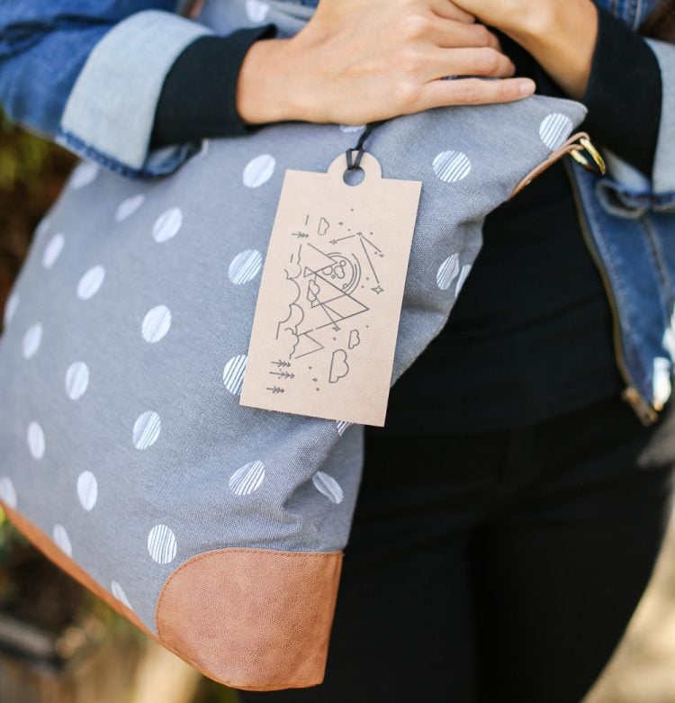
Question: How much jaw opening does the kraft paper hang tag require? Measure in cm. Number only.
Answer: 7.5

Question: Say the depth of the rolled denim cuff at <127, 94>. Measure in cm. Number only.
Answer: 69.6

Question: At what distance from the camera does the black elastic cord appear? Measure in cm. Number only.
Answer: 61.3

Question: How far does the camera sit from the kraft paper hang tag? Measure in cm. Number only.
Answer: 59.7

